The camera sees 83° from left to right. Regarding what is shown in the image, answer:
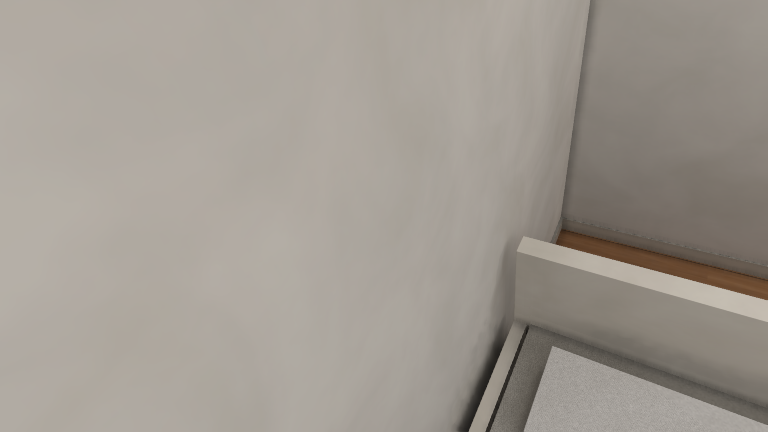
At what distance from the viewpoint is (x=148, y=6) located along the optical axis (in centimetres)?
30.8

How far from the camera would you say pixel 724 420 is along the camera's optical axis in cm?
121.4

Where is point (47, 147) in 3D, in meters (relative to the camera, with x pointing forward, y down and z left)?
(0.277, -0.043, 0.212)

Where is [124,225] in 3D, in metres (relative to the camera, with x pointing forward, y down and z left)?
(0.332, 0.007, 0.197)

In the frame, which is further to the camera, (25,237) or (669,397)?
(669,397)

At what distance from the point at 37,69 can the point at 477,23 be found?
0.726 m

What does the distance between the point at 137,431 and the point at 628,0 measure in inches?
78.00

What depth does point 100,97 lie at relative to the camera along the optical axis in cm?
29.6

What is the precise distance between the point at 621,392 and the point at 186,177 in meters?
1.406

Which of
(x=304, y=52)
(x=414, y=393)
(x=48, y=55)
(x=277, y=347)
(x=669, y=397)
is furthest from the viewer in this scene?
(x=669, y=397)

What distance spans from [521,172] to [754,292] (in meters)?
1.622

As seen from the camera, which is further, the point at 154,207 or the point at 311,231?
the point at 311,231

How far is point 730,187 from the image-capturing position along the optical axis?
1.959 metres

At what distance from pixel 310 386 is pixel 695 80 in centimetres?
190.2

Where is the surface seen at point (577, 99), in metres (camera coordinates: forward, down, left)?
(2.030, -0.539, -0.896)

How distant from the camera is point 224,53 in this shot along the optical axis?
14.56 inches

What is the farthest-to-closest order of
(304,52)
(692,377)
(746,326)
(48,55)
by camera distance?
(692,377)
(746,326)
(304,52)
(48,55)

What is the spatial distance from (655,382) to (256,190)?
1544 millimetres

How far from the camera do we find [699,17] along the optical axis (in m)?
1.584

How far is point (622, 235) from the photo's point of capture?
2439 millimetres

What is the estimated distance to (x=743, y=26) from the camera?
5.048 ft

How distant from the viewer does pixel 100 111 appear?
0.978 ft

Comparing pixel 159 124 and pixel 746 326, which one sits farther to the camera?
pixel 746 326
